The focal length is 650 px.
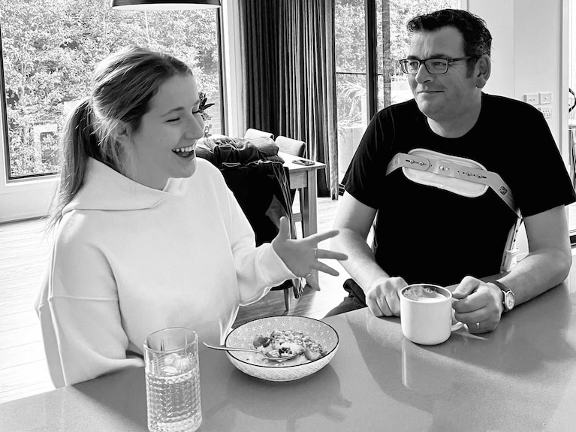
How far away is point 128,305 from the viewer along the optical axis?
135 centimetres

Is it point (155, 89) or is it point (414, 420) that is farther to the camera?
point (155, 89)

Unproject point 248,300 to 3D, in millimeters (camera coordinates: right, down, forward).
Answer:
(-95, 205, 1581)

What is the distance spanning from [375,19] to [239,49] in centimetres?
182

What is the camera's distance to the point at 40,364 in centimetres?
301

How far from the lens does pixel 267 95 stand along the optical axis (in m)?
7.05

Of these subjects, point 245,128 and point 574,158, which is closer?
point 574,158

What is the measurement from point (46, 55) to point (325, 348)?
576 cm

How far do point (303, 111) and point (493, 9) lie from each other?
2.97m

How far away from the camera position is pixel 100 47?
640 centimetres

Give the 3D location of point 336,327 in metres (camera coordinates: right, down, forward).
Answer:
(0.10, 0.23, 1.35)

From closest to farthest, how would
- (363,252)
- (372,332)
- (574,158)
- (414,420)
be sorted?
(414,420), (372,332), (363,252), (574,158)

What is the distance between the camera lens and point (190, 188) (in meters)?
1.53

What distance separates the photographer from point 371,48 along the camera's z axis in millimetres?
5754

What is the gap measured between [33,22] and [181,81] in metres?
5.35

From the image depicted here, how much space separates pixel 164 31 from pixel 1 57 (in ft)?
5.23

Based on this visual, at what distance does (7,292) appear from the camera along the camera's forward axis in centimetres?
406

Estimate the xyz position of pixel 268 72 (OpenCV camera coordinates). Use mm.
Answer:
(-210, -1547, 6995)

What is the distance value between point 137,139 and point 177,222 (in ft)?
0.67

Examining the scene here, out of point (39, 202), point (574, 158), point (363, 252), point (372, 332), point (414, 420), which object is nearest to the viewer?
point (414, 420)

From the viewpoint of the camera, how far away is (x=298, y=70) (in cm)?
651

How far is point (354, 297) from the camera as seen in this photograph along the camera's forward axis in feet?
6.28

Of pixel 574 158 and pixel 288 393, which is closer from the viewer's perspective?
pixel 288 393
